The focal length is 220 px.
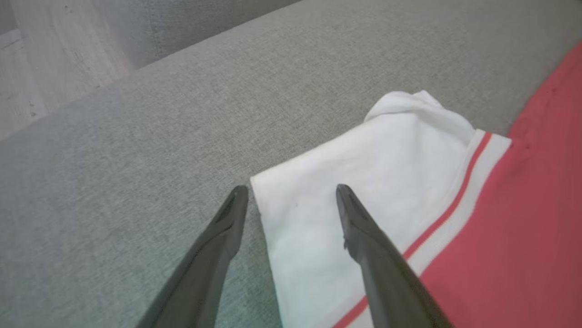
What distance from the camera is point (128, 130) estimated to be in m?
0.14

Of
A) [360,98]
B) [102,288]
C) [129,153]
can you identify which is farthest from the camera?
[360,98]

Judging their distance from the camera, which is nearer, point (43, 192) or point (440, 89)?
point (43, 192)

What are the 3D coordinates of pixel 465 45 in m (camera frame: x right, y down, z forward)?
(0.155, -0.114, 0.188)

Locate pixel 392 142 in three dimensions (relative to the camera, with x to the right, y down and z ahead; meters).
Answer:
(0.061, -0.019, 0.133)

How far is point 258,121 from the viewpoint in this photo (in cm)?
14.3

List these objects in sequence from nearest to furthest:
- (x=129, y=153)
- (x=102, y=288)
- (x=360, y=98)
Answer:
(x=102, y=288) < (x=129, y=153) < (x=360, y=98)

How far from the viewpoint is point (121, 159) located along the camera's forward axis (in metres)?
0.13

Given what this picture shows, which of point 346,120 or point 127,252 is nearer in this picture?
point 127,252

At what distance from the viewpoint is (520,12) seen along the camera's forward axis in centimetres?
22.8

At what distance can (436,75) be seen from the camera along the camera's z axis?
6.70 inches

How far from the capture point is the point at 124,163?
0.13 m

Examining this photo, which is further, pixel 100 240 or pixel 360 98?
pixel 360 98

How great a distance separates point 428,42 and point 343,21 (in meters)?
0.07

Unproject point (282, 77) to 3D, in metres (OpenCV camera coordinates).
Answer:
(-0.006, -0.069, 0.159)

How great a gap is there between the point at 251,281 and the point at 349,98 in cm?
13.0

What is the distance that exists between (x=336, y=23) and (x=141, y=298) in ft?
0.78

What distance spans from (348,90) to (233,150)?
0.299 ft

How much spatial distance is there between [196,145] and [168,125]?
0.03m

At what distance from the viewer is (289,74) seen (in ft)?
0.53

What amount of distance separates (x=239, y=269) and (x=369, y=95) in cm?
14.0

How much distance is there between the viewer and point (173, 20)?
25.6cm

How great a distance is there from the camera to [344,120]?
14.7cm
